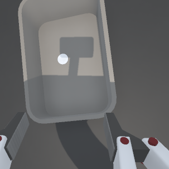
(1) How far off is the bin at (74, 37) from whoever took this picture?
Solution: 31.6 cm.
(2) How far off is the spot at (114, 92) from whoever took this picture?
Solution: 21.6 cm.
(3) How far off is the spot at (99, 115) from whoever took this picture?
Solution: 21.1 cm.
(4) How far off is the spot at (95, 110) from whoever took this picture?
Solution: 28.3 cm.
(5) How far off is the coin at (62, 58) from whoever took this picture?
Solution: 30.8 cm.
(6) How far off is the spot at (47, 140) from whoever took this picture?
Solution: 28.3 cm.
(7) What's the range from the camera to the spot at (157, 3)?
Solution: 31.4 cm.
